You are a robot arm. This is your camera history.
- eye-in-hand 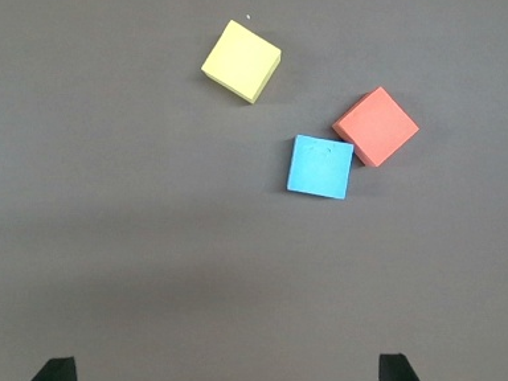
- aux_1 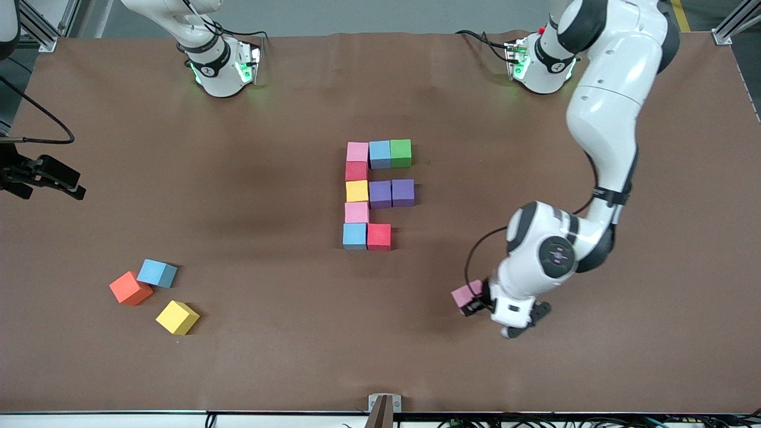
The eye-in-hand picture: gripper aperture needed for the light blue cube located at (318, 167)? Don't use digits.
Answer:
six centimetres
